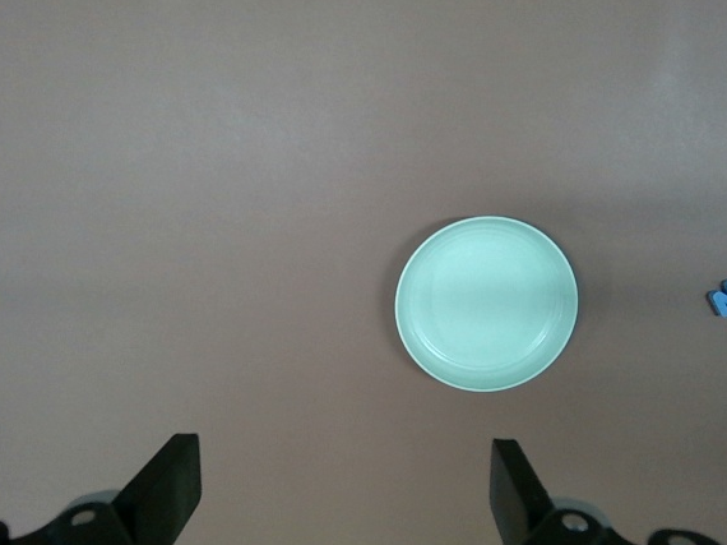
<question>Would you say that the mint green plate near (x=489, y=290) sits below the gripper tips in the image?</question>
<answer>no</answer>
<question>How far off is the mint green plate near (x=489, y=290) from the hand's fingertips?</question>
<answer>42 cm</answer>
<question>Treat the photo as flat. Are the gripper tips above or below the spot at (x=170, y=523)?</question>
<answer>above</answer>
